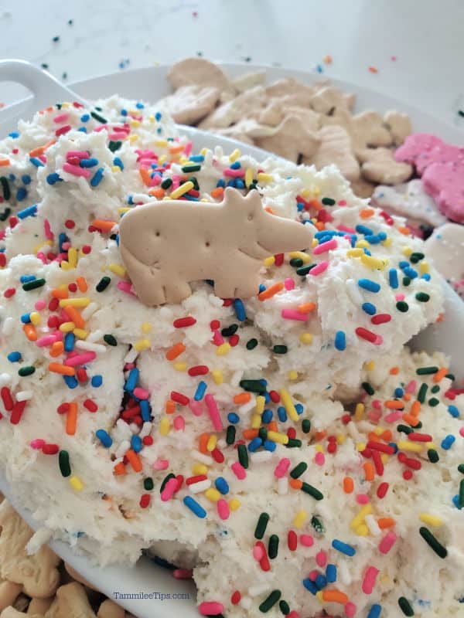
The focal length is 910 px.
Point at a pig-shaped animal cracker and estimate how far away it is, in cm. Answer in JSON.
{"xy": [203, 245], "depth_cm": 22.5}
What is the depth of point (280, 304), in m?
0.230
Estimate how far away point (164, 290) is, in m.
0.225
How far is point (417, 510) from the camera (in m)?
0.228
